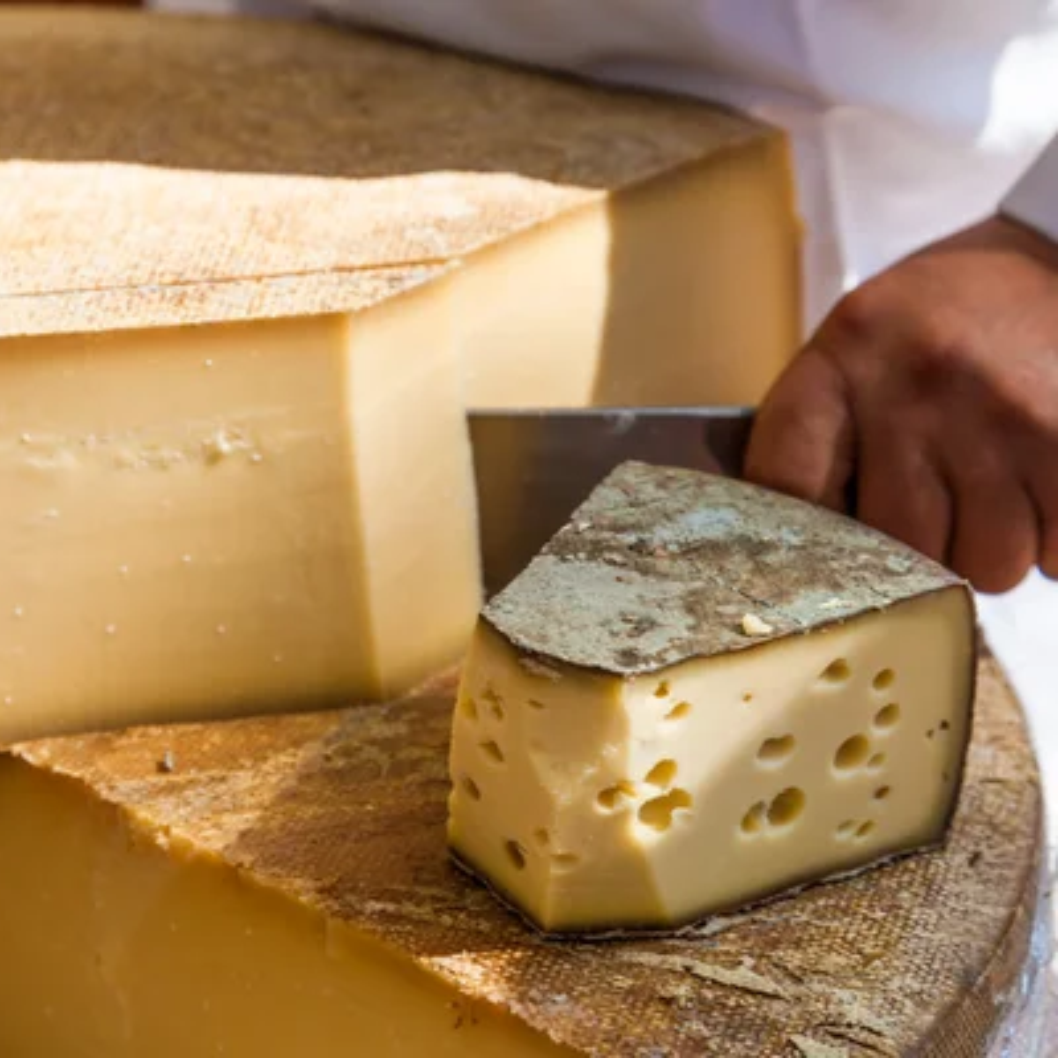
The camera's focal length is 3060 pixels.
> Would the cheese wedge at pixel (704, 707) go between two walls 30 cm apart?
Yes
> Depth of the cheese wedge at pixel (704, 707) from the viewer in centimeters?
72.6
